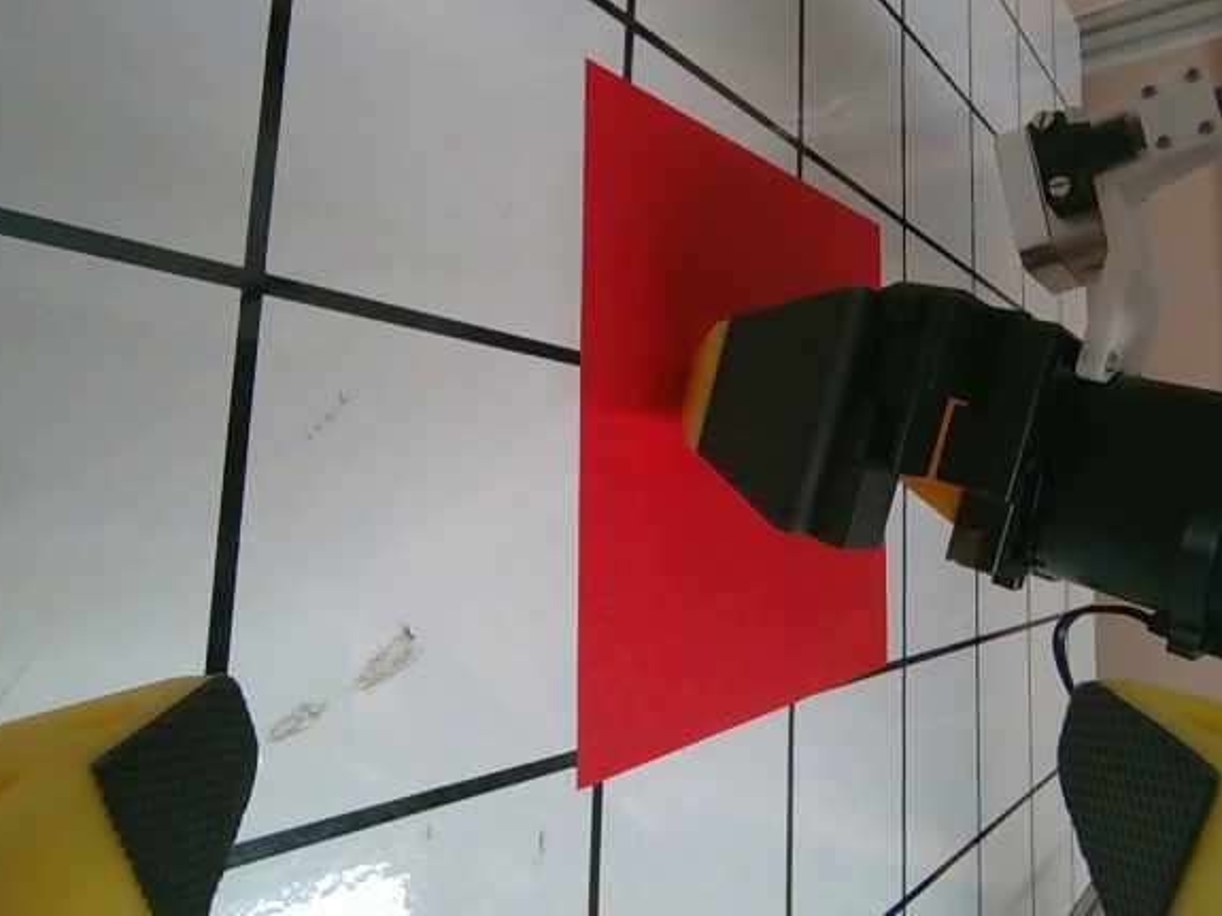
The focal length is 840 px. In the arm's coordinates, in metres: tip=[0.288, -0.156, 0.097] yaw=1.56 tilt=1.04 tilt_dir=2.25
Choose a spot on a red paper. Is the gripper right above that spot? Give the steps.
Red paper: at (717, 619)
Going straight down, the gripper lands at: (255, 640)
Error right in the picture: about 0.145 m
Error up in the picture: about -0.010 m, after correcting for the viewing angle (in raw pixels, the point is above the landing spot)
Picture right, in the arm's axes = (cos(yaw), sin(yaw)) = (cos(1.56), sin(1.56)) = (0.011, 1.000)
Picture up, in the arm's axes = (-sin(yaw), cos(yaw)) = (-1.000, 0.011)
Move = error right * picture right + error up * picture up = 0.145 * (0.011, 1.000) + (-0.010) * (-1.000, 0.011) = (0.012, 0.145) m
Target = tip + move = (0.288, -0.156) + (0.012, 0.145) = (0.300, -0.011) m
Length of the move = sqrt(0.012^2 + 0.145^2) = 0.145 m
Lined up (within 0.02 m)? 0.145 >= 0.02, so no
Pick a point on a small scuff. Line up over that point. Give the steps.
Small scuff: at (400, 651)
Going straight down, the gripper lands at: (255, 640)
Error right in the picture: about 0.030 m
Error up in the picture: about -0.006 m
Picture right, in the arm's axes = (cos(yaw), sin(yaw)) = (cos(1.56), sin(1.56)) = (0.011, 1.000)
Picture up, in the arm's axes = (-sin(yaw), cos(yaw)) = (-1.000, 0.011)
Move = error right * picture right + error up * picture up = 0.030 * (0.011, 1.000) + (-0.006) * (-1.000, 0.011) = (0.006, 0.030) m
Target = tip + move = (0.288, -0.156) + (0.006, 0.030) = (0.294, -0.126) m
Length of the move = sqrt(0.006^2 + 0.030^2) = 0.031 m
Lined up already (within 0.02 m)? 0.031 >= 0.02, so no
